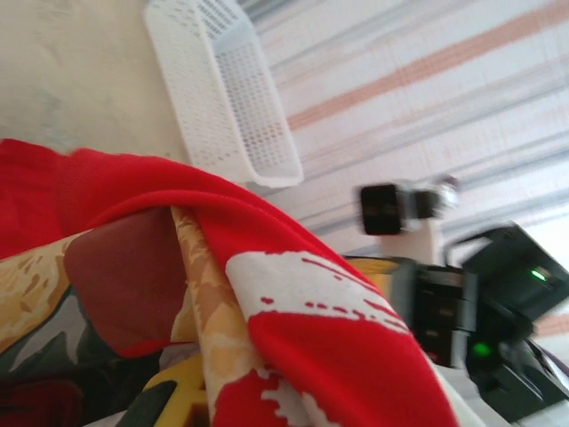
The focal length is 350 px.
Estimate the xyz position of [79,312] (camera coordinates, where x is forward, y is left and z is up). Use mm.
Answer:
(128, 75, -38)

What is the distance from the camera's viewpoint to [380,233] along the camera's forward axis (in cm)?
27.5

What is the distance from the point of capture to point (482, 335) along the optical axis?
299 millimetres

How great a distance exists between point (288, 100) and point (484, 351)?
1.845 ft

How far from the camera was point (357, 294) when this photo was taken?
0.231 feet

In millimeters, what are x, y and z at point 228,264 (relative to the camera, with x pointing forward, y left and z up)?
(79, 12, -12)

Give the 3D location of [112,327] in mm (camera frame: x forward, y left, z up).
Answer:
(129, 63, -44)

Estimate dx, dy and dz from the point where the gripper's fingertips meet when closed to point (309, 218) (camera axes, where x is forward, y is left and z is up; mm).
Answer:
(640, -60, 19)

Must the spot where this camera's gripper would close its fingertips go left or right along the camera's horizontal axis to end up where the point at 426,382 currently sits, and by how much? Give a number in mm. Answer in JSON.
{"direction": "right", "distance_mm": 23}

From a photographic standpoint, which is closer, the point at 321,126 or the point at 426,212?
the point at 426,212

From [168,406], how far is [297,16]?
0.749 metres

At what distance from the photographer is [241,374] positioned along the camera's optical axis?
0.198 ft

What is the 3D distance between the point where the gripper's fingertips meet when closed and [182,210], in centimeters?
4.7

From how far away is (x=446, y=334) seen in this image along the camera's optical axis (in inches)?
8.96

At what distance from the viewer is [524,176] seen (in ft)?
2.001

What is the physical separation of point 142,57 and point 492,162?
60.9cm

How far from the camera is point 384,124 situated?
664 mm

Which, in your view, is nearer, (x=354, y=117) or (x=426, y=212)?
(x=426, y=212)

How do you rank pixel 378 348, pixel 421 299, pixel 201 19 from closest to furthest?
pixel 378 348
pixel 421 299
pixel 201 19

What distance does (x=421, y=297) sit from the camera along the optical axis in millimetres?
243

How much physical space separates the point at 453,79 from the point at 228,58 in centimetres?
42.9

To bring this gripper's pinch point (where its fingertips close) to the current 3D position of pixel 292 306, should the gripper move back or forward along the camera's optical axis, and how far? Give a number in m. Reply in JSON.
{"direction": "back", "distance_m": 0.028}

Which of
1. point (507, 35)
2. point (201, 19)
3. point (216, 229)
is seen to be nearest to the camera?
point (216, 229)

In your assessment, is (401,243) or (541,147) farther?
(541,147)

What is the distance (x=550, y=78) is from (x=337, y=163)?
0.383m

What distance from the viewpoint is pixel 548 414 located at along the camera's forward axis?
291 millimetres
